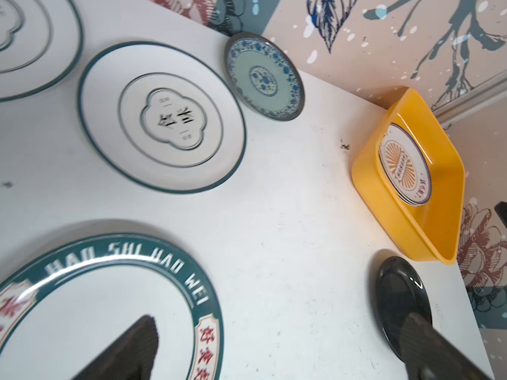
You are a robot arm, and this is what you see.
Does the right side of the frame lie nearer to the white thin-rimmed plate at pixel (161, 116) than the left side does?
no

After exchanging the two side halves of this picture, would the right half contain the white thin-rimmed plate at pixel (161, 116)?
yes

